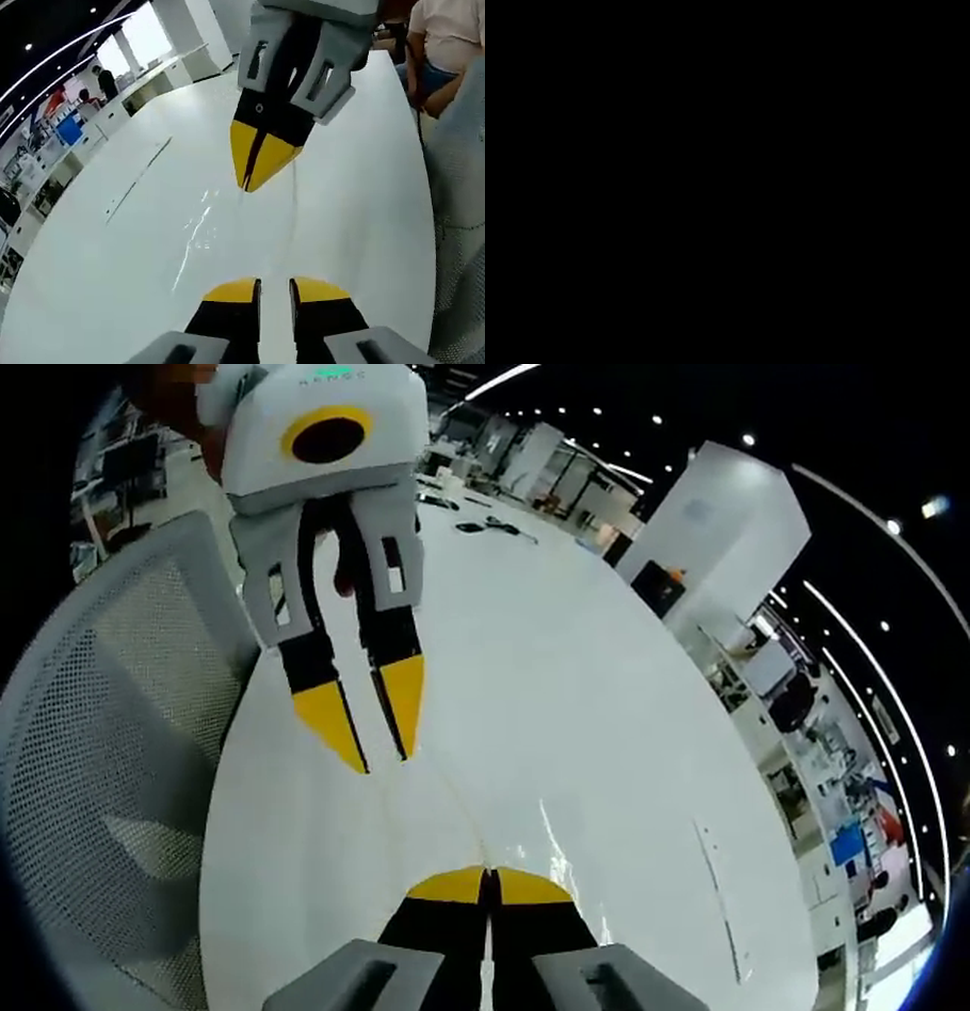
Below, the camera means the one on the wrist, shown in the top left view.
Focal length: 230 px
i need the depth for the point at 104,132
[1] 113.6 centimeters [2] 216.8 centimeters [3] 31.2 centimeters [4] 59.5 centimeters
2

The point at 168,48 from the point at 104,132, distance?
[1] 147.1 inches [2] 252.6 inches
1

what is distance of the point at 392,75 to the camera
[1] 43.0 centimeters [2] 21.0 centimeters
1

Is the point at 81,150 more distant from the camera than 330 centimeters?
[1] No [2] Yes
1

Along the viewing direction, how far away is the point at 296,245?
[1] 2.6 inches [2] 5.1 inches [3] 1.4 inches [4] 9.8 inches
4

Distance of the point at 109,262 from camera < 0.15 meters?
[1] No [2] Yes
1

